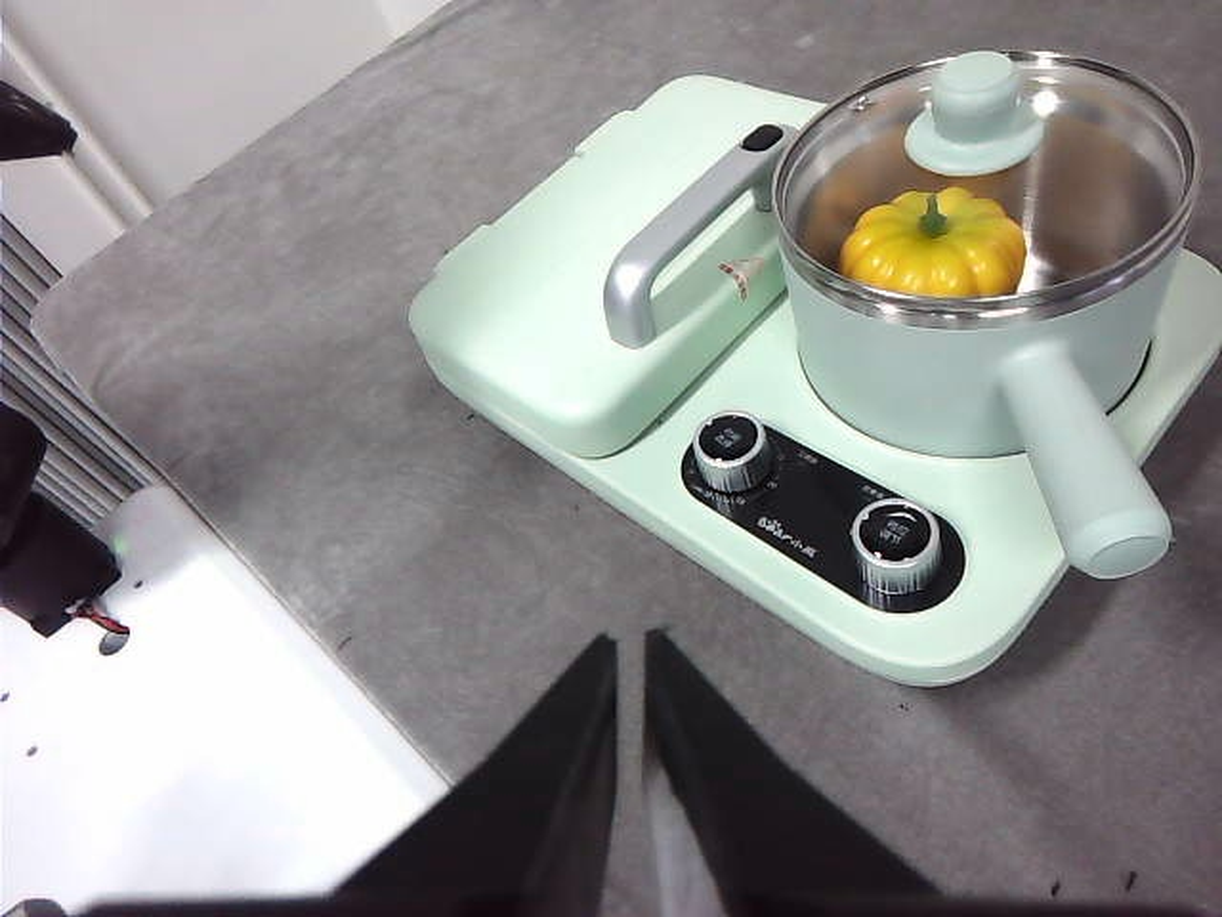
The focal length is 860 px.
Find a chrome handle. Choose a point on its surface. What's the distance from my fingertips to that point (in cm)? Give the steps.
Where the fingertips would meet: pixel (633, 662), depth: about 12.3 cm
Chrome handle: pixel (749, 163), depth: about 41.5 cm
Ahead = object depth - fingertip depth = 41.5 - 12.3 = 29.2 cm
Right of the fingertips: about 5.8 cm
Down from the fingertips: about -17.0 cm
Distance = sqrt(ahead^2 + right^2 + down^2) = sqrt(29.2^2 + 5.8^2 + (-17.0)^2) = 34.3 cm
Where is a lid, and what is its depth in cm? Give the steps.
Pixel: (1075, 144)
Opposite edges: (987, 52), (987, 321)
Size in pixels = 321 - 52 = 269 px
Physical size: about 10.3 cm
Depth = focal length * physical size / size in pixels = 860 * 10.3 / 269 = 32.9 cm
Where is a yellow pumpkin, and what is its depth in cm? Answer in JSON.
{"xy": [948, 243], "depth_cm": 37.9}
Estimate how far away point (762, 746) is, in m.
0.087
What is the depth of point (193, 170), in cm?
144.0
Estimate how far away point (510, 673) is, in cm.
42.5
